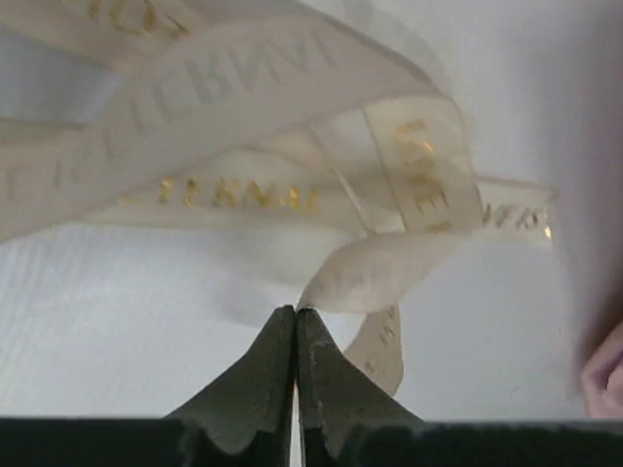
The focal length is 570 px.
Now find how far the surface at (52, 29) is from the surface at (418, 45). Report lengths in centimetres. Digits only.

8.7

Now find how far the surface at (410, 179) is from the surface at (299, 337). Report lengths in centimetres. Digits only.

7.8

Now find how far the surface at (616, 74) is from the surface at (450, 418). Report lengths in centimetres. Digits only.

20.7

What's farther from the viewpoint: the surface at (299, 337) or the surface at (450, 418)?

surface at (450, 418)

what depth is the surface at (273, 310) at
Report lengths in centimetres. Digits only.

20.1

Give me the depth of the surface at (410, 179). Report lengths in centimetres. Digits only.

17.8

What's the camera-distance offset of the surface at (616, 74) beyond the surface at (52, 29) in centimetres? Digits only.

6.5

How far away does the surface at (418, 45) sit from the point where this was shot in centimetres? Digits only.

14.9

